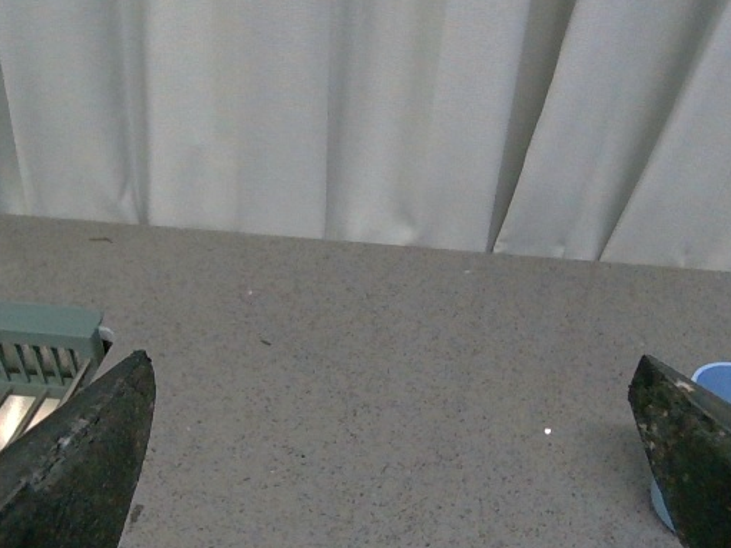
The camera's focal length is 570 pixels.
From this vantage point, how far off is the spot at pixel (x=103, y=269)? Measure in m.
0.574
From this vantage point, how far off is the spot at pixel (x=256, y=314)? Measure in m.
0.537
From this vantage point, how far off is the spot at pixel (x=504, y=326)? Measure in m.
0.556
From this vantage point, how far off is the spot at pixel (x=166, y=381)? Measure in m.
0.458
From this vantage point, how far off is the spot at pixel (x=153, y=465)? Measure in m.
0.390
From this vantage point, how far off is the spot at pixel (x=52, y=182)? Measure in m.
0.630
